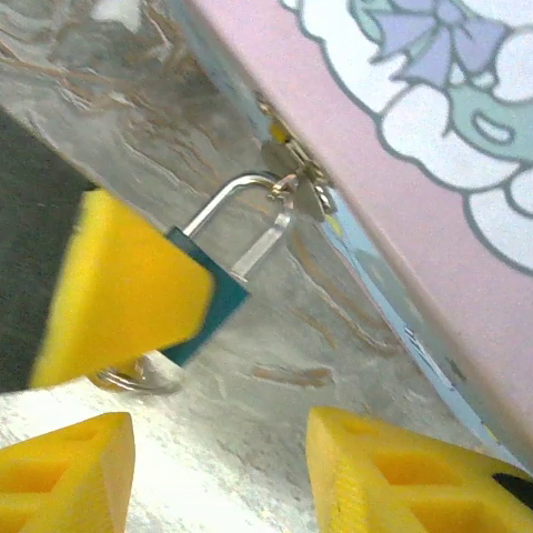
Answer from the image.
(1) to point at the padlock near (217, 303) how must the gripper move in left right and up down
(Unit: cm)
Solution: Left: 0.1cm, up: 2.1cm
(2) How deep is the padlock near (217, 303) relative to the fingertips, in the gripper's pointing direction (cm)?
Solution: 1.9cm
